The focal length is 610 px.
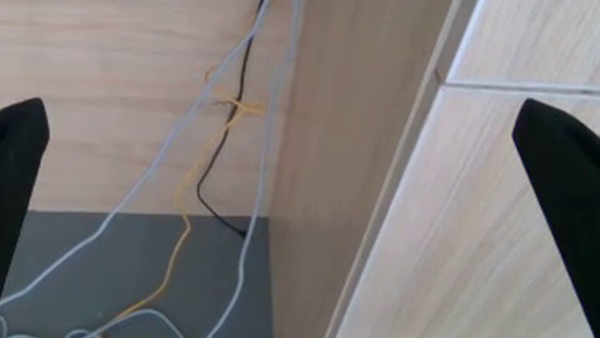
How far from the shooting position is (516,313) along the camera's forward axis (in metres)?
0.603

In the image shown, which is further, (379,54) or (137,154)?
(137,154)

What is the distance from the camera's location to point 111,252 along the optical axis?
116.8 centimetres

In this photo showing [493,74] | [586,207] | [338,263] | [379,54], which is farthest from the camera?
[338,263]

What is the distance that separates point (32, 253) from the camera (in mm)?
1150

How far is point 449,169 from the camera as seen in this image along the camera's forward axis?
0.439 metres

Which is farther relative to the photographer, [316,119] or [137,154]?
[137,154]

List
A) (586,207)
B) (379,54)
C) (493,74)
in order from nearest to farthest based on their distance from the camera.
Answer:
1. (586,207)
2. (493,74)
3. (379,54)

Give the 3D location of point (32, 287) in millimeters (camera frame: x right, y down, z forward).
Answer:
(-496, 220, 1108)

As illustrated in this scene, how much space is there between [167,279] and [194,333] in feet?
0.379

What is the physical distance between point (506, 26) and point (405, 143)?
0.395 feet

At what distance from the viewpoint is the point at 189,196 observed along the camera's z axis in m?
1.208

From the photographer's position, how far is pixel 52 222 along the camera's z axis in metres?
1.190

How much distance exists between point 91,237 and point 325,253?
657mm

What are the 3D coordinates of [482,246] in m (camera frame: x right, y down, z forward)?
(0.145, 0.062, 0.514)

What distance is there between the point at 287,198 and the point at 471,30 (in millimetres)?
671

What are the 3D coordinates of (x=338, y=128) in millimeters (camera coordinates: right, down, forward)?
(39, -41, 648)

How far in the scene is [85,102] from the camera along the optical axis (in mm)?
1009

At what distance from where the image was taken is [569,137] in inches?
4.69

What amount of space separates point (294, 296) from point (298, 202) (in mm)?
133

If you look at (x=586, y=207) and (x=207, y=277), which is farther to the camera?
(x=207, y=277)

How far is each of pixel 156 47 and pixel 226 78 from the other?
0.409ft

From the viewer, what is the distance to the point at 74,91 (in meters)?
0.990
